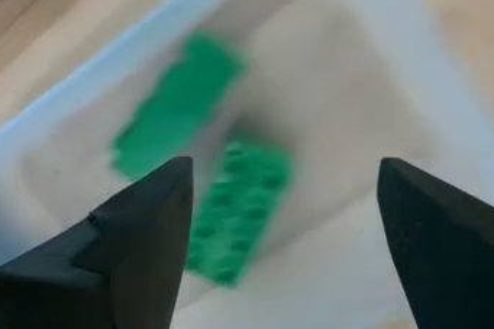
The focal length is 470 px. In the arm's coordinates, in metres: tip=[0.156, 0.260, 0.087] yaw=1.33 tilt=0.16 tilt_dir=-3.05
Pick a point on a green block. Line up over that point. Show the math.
Green block: pixel (245, 190)
Spot straight below the gripper: (286, 100)
Gap right in the image ≈ -0.018 m
Gap up in the image ≈ -0.033 m
Image right, in the arm's axes = (cos(yaw), sin(yaw)) = (cos(1.33), sin(1.33)) = (0.238, 0.971)
Image up, in the arm's axes = (-sin(yaw), cos(yaw)) = (-0.971, 0.238)
Move = gap right × image right + gap up × image up = -0.018 × (0.238, 0.971) + (-0.033) × (-0.971, 0.238) = (0.028, -0.025) m
Target = tip + move = (0.156, 0.260) + (0.028, -0.025) = (0.184, 0.235) m
Distance to move = √(0.028² + (-0.025)²) = 0.038 m
Lined up already (within 0.02 m)? 0.038 ≥ 0.02, so no
